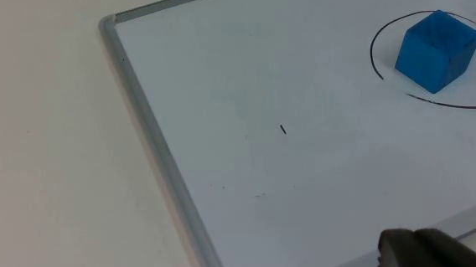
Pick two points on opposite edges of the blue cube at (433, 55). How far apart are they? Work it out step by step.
Actual span ~ 6.9 cm
Edges: (417, 83), (454, 19)
Span in the image = sqrt((454 - 417)**2 + (83 - 19)**2) = 74 px
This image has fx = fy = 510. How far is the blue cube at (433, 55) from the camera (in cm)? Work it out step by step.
Distance from the camera = focal length * actual span / span in the image = 510 * 6.9 / 74 = 47.6 cm
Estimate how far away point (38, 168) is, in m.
0.477
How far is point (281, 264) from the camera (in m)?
0.404
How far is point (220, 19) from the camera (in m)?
0.601
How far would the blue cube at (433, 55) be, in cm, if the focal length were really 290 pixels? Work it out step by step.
Distance from the camera = focal length * actual span / span in the image = 290 * 6.9 / 74 = 27.0 cm
